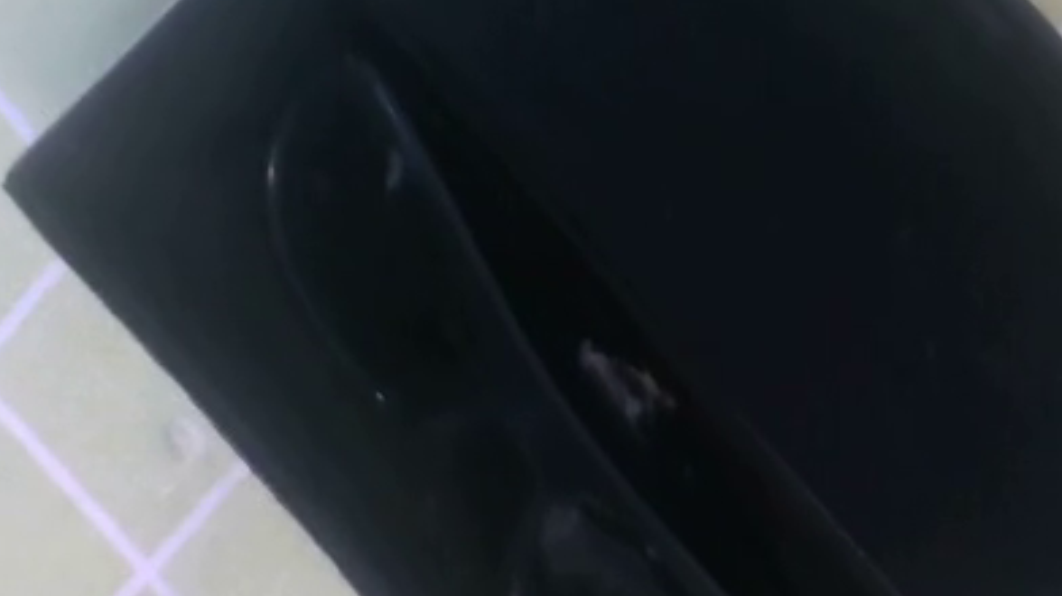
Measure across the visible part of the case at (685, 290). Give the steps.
Real size ≈ 13.3 cm
Edge pixels: (344, 572), (1032, 5)
Size in pixels = √((1032 − 344)² + (572 − 5)²) = 892 px
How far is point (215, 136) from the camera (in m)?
0.253
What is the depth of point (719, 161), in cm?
23.0
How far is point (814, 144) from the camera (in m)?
0.225
